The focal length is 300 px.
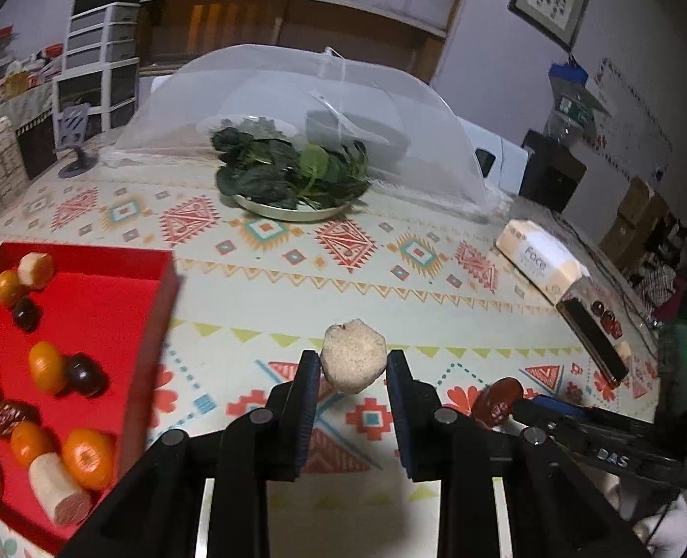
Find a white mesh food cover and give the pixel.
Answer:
(307,99)

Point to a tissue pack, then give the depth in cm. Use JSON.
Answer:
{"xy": [540, 263], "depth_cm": 36.2}

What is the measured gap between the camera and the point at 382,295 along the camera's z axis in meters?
0.286

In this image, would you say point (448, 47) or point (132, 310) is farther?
point (448, 47)

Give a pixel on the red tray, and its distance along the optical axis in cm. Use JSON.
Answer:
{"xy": [114, 302], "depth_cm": 19.5}

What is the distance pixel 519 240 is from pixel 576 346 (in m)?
0.179

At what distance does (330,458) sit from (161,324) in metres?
0.150

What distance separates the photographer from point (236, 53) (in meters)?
0.388

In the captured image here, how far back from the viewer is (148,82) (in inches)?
39.72

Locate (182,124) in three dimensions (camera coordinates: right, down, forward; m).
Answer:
(-0.271, -0.257, 0.396)

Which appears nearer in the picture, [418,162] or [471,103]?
[418,162]

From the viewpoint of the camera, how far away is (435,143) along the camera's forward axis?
0.460 meters

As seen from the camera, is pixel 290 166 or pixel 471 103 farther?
pixel 471 103

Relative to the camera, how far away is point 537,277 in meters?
0.369

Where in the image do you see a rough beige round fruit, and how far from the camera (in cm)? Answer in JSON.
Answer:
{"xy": [353, 355], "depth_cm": 11.7}

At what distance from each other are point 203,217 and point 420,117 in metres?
0.394

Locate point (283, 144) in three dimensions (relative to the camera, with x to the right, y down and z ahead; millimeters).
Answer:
(-74, -164, 332)

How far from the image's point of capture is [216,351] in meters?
0.198

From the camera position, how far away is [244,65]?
15.95 inches

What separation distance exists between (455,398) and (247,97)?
0.542m

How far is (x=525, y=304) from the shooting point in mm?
340
